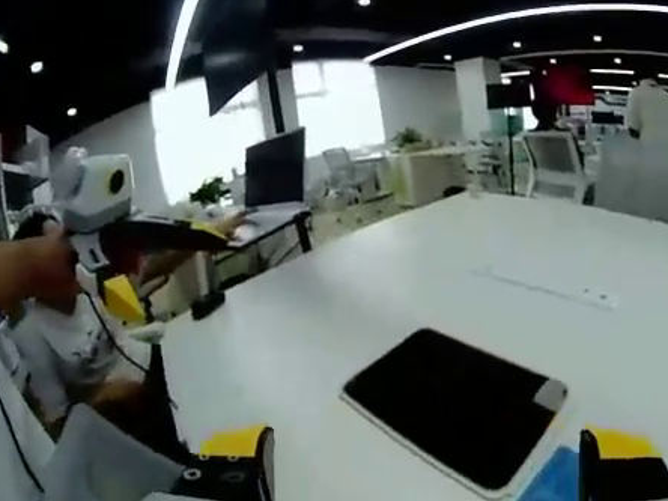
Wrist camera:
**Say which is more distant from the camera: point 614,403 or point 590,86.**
point 590,86

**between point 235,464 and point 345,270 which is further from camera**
point 345,270

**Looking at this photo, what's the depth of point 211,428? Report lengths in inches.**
14.0 inches

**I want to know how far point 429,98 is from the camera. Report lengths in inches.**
229.2 inches

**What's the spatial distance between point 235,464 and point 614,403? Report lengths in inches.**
14.1 inches

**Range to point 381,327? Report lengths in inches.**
18.7 inches

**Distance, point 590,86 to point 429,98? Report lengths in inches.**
172.3 inches

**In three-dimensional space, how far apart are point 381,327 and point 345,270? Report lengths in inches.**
10.4 inches

